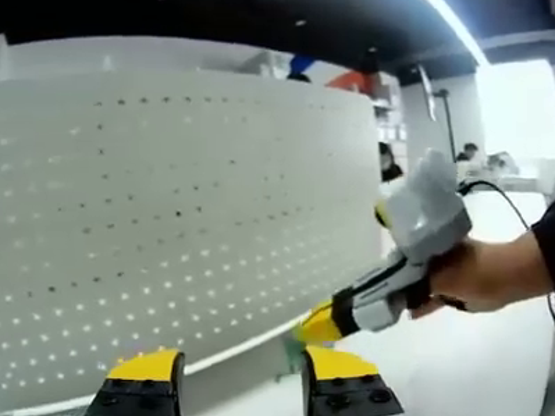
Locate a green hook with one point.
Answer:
(291, 354)

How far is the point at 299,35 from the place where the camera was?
10.445 ft

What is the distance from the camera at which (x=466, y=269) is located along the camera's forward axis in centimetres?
19.8

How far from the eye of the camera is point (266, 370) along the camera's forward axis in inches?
12.92

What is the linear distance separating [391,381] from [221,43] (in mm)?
3493

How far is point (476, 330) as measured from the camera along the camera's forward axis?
328mm

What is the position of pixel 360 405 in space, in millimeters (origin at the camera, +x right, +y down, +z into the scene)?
(22, 48, 59)

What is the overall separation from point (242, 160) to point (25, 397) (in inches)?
15.76

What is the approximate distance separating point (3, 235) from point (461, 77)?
19.854ft

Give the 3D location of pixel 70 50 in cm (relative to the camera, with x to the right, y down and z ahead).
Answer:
(-187.5, -150.8, 196.7)

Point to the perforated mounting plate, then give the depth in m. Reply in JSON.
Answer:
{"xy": [137, 221], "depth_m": 0.282}

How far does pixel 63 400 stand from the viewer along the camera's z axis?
217 millimetres

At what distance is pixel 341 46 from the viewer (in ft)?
11.918

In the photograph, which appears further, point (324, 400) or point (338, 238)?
point (338, 238)

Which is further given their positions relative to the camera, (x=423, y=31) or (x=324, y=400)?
(x=423, y=31)

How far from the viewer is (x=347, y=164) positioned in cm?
50.3

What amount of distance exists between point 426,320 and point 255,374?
266mm

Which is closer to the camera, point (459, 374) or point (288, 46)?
point (459, 374)

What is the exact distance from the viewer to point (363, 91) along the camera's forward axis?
15.262 feet
